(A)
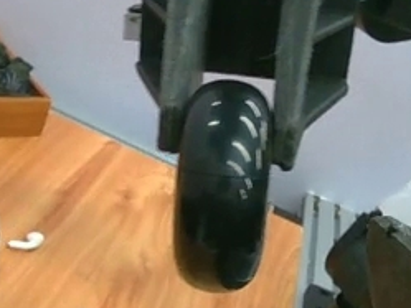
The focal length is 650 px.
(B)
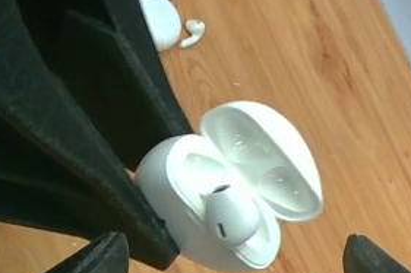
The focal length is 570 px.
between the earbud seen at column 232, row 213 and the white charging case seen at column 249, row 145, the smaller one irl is the earbud.
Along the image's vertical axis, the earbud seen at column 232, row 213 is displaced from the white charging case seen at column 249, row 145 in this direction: down.
